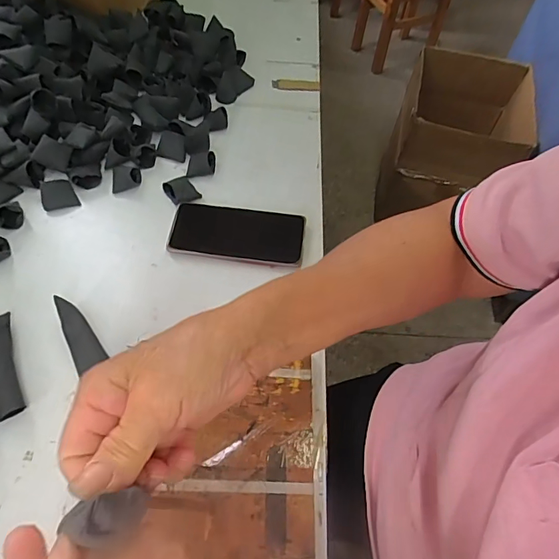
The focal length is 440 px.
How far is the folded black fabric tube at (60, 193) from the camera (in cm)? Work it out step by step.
Edge pixels: (41, 202), (77, 195)
Actual size across the line of sight: about 4.5 cm
Size in the image = sqrt((77 - 41)^2 + (202 - 195)^2) = 37 px
Depth = focal length * actual size / size in the image = 440 * 4.5 / 37 = 53.5 cm
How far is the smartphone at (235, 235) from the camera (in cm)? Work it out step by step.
Edge pixels: (171, 226), (303, 242)
Actual size across the line of sight: about 16.3 cm
Size in the image = sqrt((303 - 171)^2 + (242 - 226)^2) = 133 px
Depth = focal length * actual size / size in the image = 440 * 16.3 / 133 = 53.9 cm
